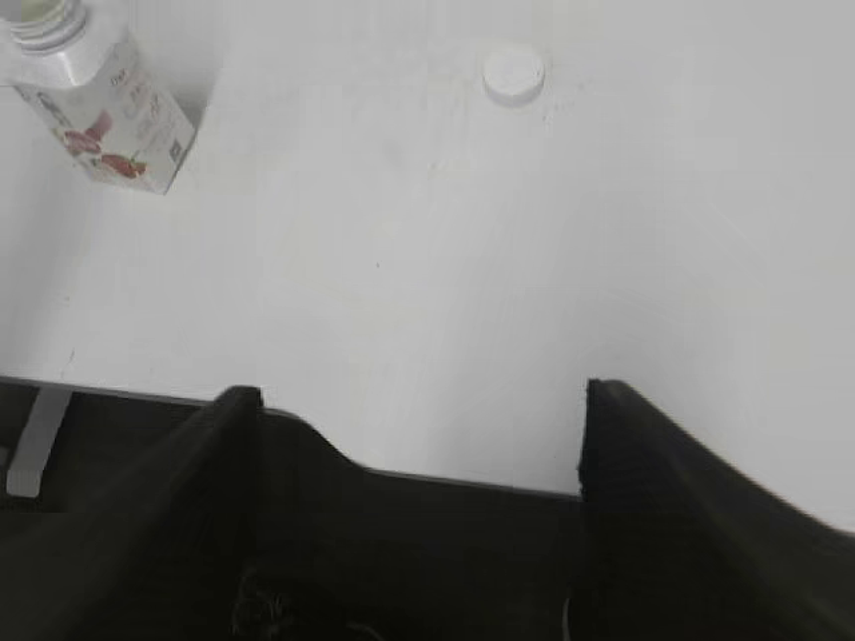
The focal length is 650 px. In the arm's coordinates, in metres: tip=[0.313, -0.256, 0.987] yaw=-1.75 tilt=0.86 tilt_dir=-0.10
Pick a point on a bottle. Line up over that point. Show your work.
Bottle: at (72, 59)
Going straight down, the gripper lands at: (476, 577)
Offset right in the picture ≈ -0.185 m
Offset up in the picture ≈ 0.224 m
Picture right, in the arm's axes = (cos(yaw), sin(yaw)) = (cos(-1.75), sin(-1.75)) = (-0.178, -0.984)
Picture up, in the arm's axes = (-sin(yaw), cos(yaw)) = (0.984, -0.178)
Move = offset right × picture right + offset up × picture up = -0.185 × (-0.178, -0.984) + 0.224 × (0.984, -0.178) = (0.253, 0.142) m
New position = tip + move = (0.313, -0.256) + (0.253, 0.142) = (0.566, -0.114) m
Distance to move = √(0.253² + 0.142²) = 0.290 m
Lined up before the move (within 0.02 m)? 0.290 ≥ 0.02, so no
